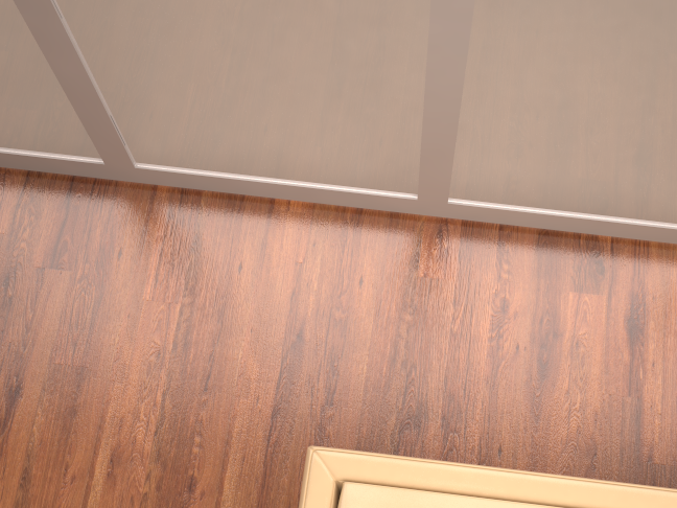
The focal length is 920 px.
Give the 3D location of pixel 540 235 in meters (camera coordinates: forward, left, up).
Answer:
(3.07, -0.67, 0.06)

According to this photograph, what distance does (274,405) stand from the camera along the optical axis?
2.87 meters

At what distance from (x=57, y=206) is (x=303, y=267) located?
853 mm

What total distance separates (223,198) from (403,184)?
0.64 meters

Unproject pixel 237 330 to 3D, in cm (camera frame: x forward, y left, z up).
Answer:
(298, 32, -25)

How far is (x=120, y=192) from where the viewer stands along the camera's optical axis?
10.5 ft

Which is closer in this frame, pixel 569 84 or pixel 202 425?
pixel 569 84

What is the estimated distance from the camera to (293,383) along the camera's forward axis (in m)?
2.90

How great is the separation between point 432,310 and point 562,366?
1.49 ft

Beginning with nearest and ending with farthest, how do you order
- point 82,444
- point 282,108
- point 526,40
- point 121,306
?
point 526,40 < point 282,108 < point 82,444 < point 121,306

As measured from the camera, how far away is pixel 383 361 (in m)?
2.91

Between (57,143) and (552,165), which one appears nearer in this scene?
(552,165)

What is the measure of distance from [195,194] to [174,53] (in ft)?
2.44

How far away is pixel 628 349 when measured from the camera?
289 centimetres

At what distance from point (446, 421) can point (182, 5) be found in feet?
4.57

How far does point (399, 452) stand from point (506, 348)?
19.0 inches

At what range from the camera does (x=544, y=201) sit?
9.54 ft

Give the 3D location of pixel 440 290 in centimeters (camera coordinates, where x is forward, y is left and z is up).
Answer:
(301, -33, -12)

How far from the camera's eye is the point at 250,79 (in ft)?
8.45

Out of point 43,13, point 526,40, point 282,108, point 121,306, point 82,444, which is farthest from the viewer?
point 121,306

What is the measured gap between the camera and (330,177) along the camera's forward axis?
2.98 meters

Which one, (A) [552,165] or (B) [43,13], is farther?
(A) [552,165]

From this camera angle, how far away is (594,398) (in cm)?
283
